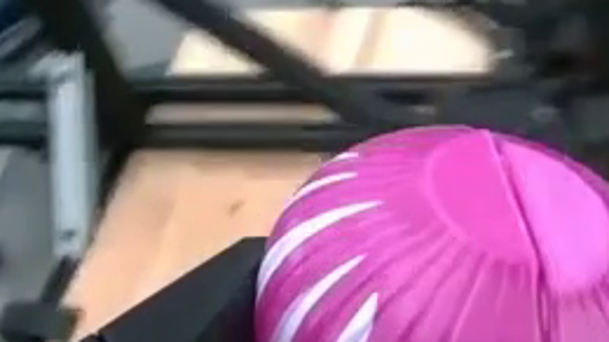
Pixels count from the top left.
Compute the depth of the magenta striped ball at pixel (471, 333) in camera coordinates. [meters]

0.078 meters.

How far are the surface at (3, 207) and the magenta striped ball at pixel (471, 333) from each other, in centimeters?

177.6 centimeters.

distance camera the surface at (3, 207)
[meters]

1.730 meters.

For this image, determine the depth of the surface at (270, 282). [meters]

0.094 meters.

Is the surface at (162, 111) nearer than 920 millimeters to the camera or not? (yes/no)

Yes.

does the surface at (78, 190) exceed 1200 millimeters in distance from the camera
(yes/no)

No.

